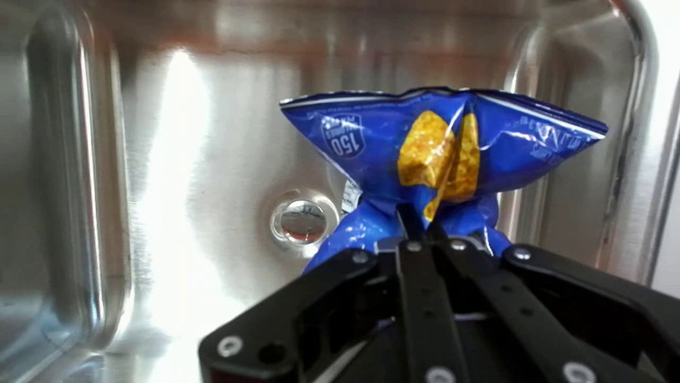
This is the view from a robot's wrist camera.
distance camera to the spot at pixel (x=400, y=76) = 32.4cm
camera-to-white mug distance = not in this picture
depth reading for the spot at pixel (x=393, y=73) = 32.3cm
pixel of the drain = (x=303, y=222)
